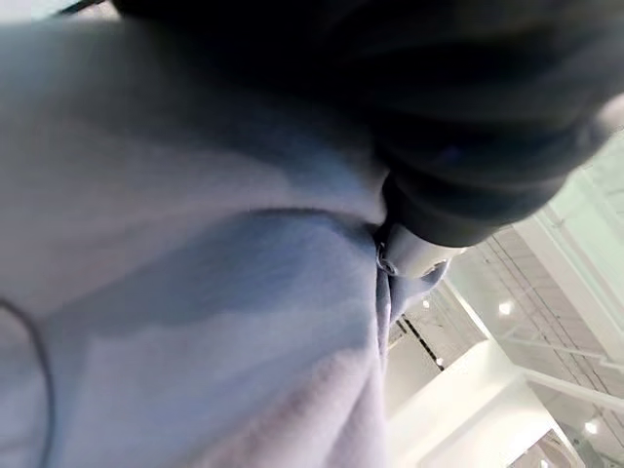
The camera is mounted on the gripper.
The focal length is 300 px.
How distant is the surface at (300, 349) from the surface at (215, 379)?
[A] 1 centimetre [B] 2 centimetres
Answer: [B]
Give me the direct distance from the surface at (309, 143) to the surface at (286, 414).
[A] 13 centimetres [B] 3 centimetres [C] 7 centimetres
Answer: [C]
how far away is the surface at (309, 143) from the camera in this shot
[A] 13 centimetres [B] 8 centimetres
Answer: [B]
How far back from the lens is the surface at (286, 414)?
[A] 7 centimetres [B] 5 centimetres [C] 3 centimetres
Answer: [A]
